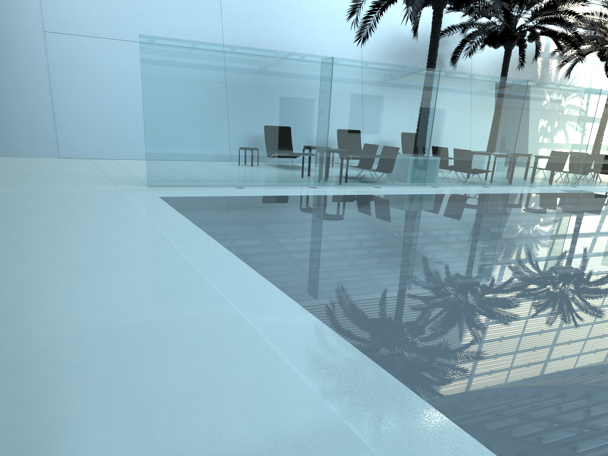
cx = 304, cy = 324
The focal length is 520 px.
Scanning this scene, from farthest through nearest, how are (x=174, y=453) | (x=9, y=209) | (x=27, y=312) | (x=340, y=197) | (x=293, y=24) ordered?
1. (x=293, y=24)
2. (x=340, y=197)
3. (x=9, y=209)
4. (x=27, y=312)
5. (x=174, y=453)

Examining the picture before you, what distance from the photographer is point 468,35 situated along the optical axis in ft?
57.3

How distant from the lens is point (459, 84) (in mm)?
12395

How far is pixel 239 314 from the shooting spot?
395cm

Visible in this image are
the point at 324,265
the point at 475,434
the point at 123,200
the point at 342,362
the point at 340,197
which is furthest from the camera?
the point at 340,197

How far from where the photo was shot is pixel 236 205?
899cm

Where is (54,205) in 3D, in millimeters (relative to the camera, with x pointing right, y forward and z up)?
(-3736, 7746, 1775)

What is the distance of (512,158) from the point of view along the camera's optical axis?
13924mm

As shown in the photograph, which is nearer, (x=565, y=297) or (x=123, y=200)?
(x=565, y=297)

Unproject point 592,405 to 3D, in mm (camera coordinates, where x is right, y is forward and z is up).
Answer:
(1679, 3010, -474)

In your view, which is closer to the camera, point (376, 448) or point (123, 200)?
point (376, 448)

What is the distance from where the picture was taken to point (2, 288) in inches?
166

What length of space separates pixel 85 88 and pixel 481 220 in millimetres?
11856

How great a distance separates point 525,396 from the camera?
10.1 ft

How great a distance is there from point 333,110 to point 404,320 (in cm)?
848

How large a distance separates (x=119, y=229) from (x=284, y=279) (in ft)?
8.82

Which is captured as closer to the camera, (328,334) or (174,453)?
(174,453)

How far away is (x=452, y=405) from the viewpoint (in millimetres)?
2927

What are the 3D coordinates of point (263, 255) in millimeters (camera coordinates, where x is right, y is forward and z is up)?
(-454, 5860, 785)

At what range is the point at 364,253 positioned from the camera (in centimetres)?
621

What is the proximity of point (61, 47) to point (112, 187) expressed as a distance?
23.7ft

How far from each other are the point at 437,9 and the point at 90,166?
9397 millimetres

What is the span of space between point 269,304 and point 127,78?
13.7 metres
